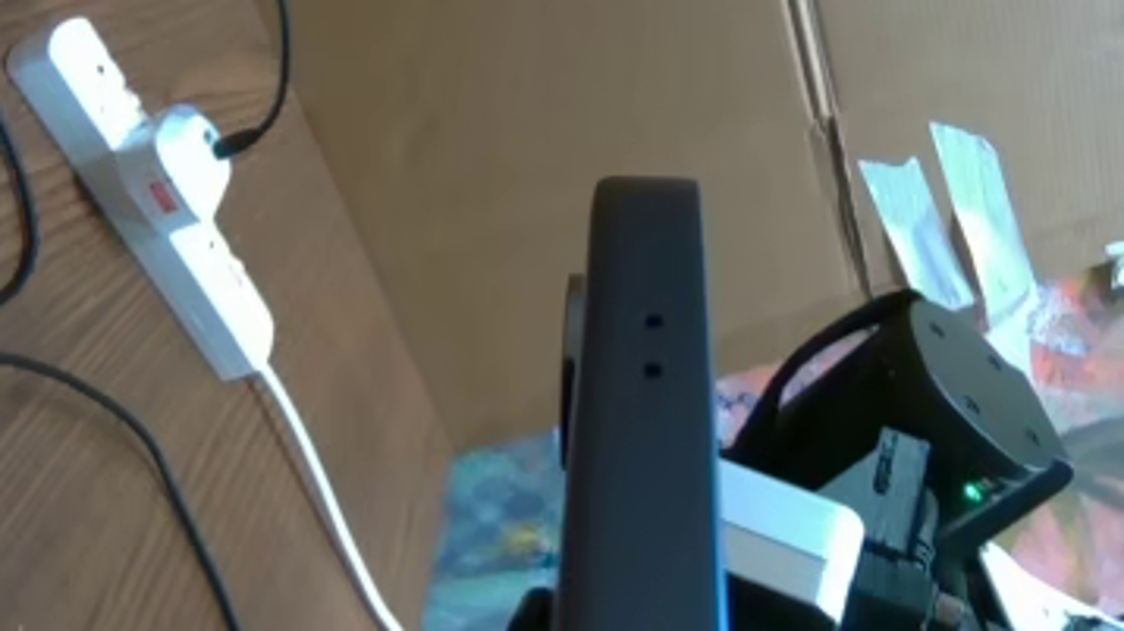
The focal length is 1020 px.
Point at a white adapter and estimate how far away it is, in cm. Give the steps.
Position in the image: (149, 167)
Edges: (57, 26), (272, 331)
Apparent size = sqrt((272 - 57)**2 + (331 - 26)**2) = 373 px
Physical size ~ 20.1 cm
Depth = focal length * physical size / apparent size = 1020 * 20.1 / 373 = 55.0 cm
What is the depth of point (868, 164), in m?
0.951
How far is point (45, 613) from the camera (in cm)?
39.8
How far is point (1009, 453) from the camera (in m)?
0.261
